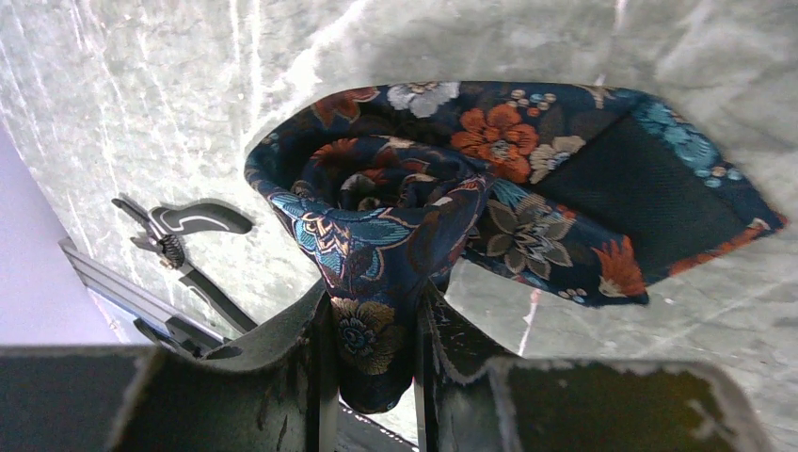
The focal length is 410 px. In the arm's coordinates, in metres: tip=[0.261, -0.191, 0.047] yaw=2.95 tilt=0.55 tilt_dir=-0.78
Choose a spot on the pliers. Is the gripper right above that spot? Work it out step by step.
Pliers: at (180, 231)
Going straight down, the gripper lands at: (427, 221)
Gap right in the image: about -0.188 m
Gap up in the image: about -0.065 m
Image right, in the arm's axes = (cos(yaw), sin(yaw)) = (cos(2.95), sin(2.95)) = (-0.982, 0.190)
Image up, in the arm's axes = (-sin(yaw), cos(yaw)) = (-0.190, -0.982)
Move = gap right * image right + gap up * image up = -0.188 * (-0.982, 0.190) + (-0.065) * (-0.190, -0.982) = (0.197, 0.028) m
Goal = tip + move = (0.261, -0.191) + (0.197, 0.028) = (0.458, -0.163) m
Distance to move = sqrt(0.197^2 + 0.028^2) = 0.199 m
Lined up (within 0.02 m)? 0.199 >= 0.02, so no
